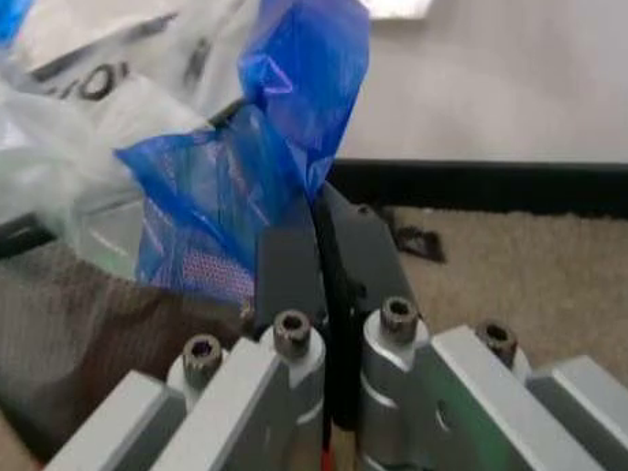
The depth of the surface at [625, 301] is 0.437 m.
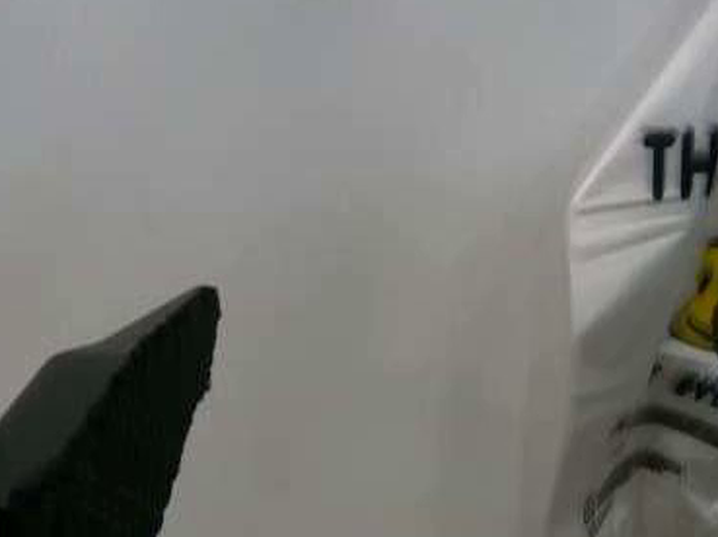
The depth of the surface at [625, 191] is 0.391 m.
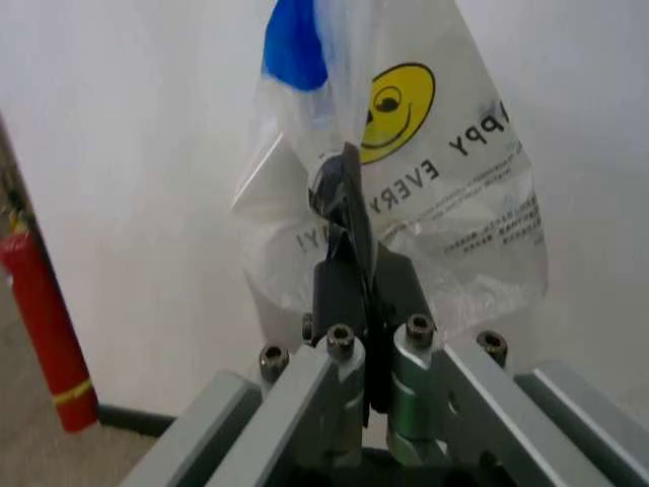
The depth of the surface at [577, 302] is 0.411 m.
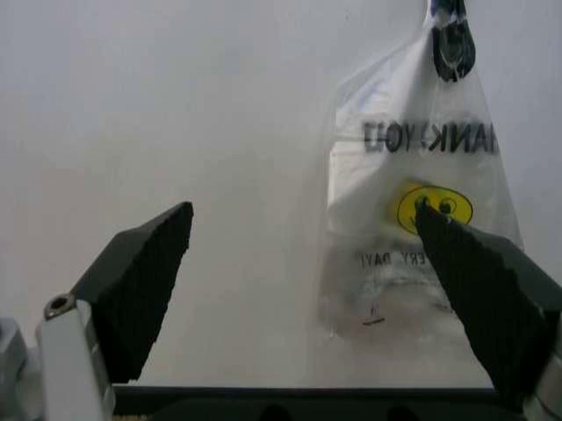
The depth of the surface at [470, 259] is 0.091 m.
